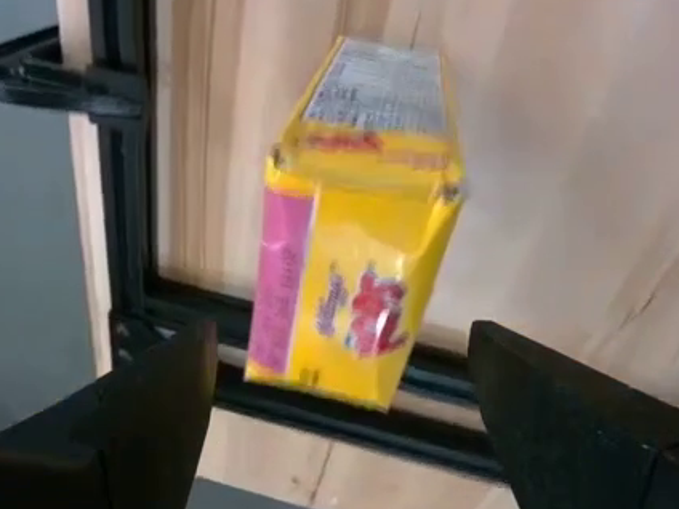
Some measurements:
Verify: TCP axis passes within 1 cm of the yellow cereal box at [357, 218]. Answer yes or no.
no
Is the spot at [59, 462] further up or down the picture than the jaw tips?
down
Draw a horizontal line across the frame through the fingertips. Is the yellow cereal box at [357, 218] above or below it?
above
